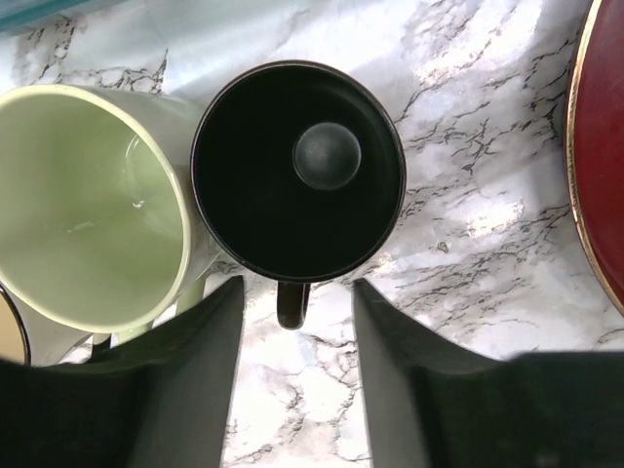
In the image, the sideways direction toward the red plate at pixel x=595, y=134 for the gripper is right.
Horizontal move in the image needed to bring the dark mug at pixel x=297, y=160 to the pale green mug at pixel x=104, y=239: left.
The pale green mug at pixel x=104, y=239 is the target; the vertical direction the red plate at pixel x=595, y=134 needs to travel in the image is down.
